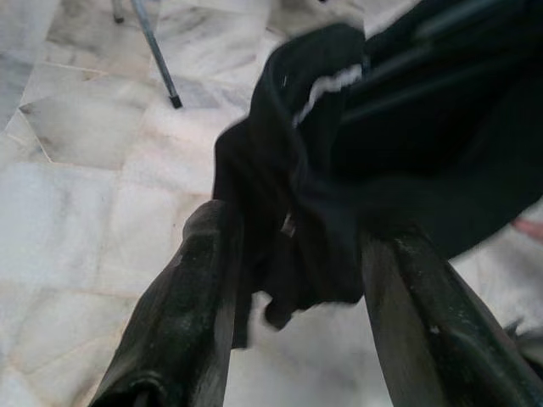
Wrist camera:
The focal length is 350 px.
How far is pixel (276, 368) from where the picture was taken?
Pixel (276, 368) lies at roughly 66.4 cm from the camera.
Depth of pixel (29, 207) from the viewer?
The distance from the camera to pixel (29, 207) comes out to 77.3 cm.
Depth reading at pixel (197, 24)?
Pixel (197, 24) sits 107.5 cm from the camera.
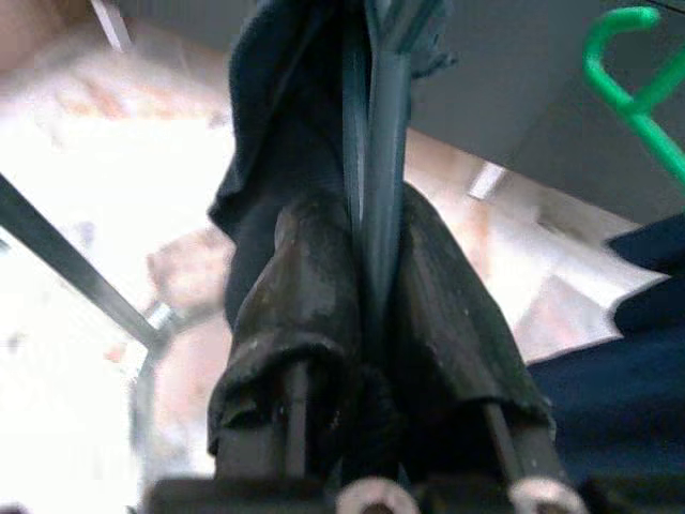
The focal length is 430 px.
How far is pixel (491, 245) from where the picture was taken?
Pixel (491, 245) lies at roughly 97.6 cm from the camera.
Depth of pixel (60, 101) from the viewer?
The distance from the camera to pixel (60, 101) comes out to 104.7 cm.
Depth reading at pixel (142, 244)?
Pixel (142, 244) sits 89.5 cm from the camera.
